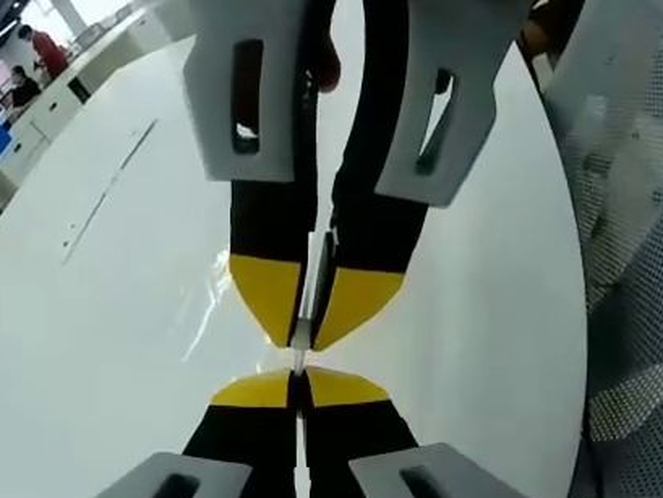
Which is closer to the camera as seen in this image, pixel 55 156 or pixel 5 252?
pixel 5 252

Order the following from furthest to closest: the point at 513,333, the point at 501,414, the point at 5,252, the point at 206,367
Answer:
1. the point at 5,252
2. the point at 206,367
3. the point at 513,333
4. the point at 501,414

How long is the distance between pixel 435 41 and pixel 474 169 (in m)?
0.224

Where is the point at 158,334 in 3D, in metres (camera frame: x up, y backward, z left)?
(-0.081, -0.272, 0.152)

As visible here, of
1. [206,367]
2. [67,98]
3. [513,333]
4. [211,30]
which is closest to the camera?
[211,30]

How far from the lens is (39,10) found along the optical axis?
10.137ft

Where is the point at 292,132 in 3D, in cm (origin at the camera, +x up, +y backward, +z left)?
(2.9, -8.2, 0.9)

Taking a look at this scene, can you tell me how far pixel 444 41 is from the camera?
0.065 meters

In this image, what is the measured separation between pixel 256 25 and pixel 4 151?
249.9cm

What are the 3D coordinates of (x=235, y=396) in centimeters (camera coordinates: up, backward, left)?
(-4.2, -8.8, 2.5)

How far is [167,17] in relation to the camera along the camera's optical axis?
273.9cm

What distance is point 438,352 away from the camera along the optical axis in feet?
0.668

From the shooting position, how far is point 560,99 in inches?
10.51

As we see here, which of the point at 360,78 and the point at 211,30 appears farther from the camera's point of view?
the point at 360,78

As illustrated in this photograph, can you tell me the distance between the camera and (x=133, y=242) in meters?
0.353

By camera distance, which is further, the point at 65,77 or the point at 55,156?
the point at 65,77

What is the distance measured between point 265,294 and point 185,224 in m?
0.267

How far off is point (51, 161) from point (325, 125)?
82.7cm

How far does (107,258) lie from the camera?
353 millimetres

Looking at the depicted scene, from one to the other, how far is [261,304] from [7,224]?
0.934 meters

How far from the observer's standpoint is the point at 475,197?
254mm

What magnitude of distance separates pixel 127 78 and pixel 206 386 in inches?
39.64

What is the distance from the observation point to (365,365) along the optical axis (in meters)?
0.214
